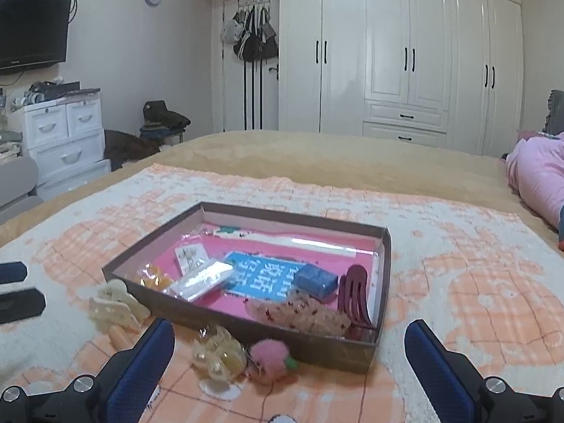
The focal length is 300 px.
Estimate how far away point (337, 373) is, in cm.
23.0
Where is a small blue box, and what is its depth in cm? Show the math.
Pixel: (312, 280)
Edge pixels: (297, 271), (334, 291)
Size in the image = sqrt((334 - 297)^2 + (291 - 271)^2) = 42 px
Actual size ≈ 4.5 cm
Depth = focal length * actual size / size in the image = 300 * 4.5 / 42 = 32.1 cm
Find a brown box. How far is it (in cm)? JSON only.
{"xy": [339, 354], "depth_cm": 22.3}
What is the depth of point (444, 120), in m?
2.228
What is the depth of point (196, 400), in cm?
19.6
